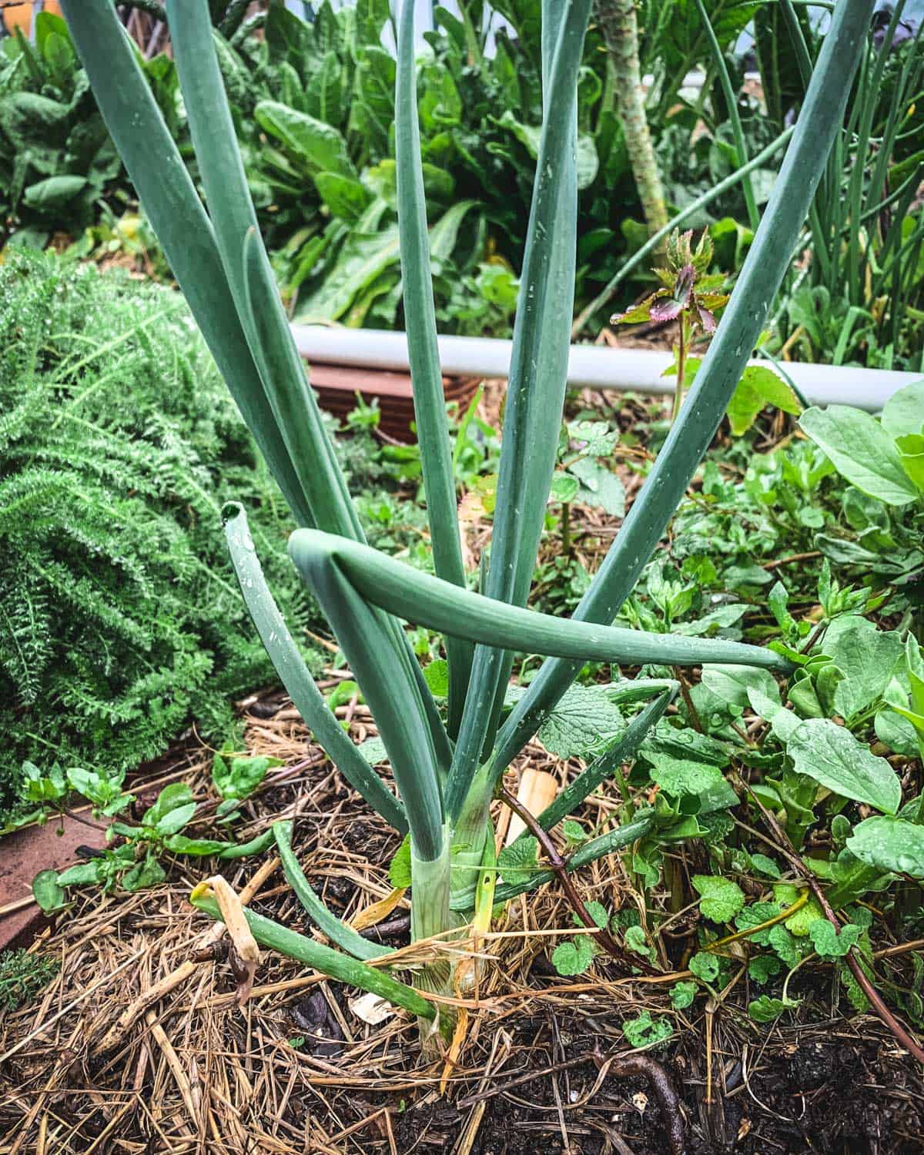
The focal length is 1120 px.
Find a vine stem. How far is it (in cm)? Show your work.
Location: (570, 882)
Endpoints: (505, 788), (648, 972)
Size in pixels = sqrt((648 - 505)^2 + (972 - 788)^2) = 233 px
Physical size: about 10.6 cm
Distance = focal length * physical size / size in pixels = 1120 * 10.6 / 233 = 51.0 cm
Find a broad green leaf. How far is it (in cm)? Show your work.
Location: (843, 764)
Endpoints: (792, 731), (900, 801)
Size in pixels = sqrt((900 - 792)^2 + (801 - 731)^2) = 129 px
Physical size: about 5.2 cm
Distance = focal length * physical size / size in pixels = 1120 * 5.2 / 129 = 45.1 cm
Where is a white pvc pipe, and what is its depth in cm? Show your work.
Location: (584, 366)
Endpoints: (297, 343), (916, 380)
Size in pixels = sqrt((916 - 297)^2 + (380 - 343)^2) = 620 px
Physical size: about 54.9 cm
Distance = focal length * physical size / size in pixels = 1120 * 54.9 / 620 = 99.2 cm
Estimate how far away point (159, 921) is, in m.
0.625
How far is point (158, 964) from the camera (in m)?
0.595
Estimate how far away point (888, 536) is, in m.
0.639
